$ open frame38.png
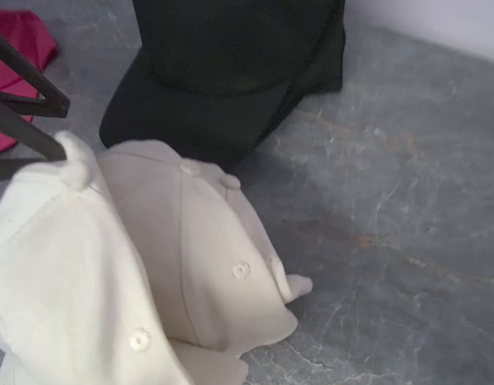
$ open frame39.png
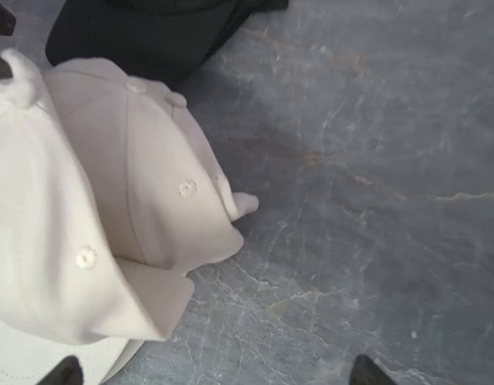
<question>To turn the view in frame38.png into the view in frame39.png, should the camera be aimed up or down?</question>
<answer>Down.</answer>
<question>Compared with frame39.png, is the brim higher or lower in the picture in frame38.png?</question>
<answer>Lower.</answer>
